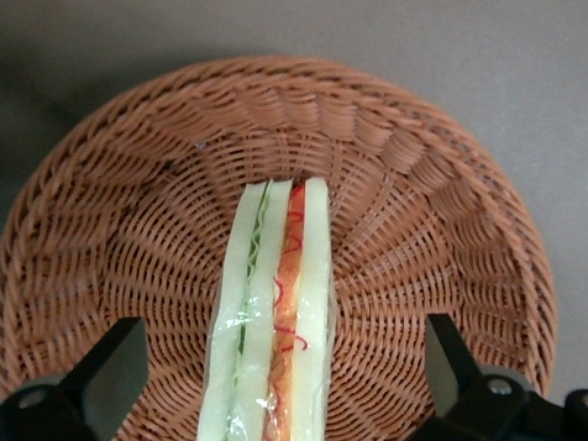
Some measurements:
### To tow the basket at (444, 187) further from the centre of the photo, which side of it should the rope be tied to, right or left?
right

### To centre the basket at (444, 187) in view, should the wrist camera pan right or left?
right

